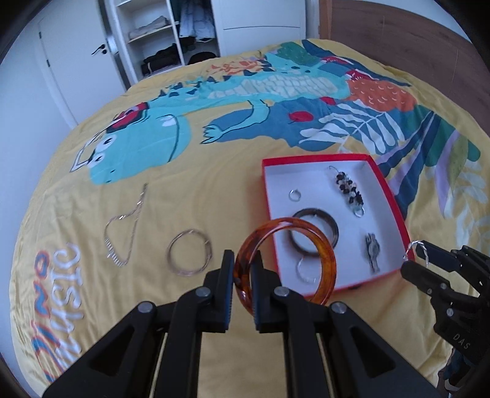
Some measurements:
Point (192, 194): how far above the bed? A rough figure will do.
0.00 m

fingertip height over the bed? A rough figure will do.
0.11 m

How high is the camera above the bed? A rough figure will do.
0.24 m

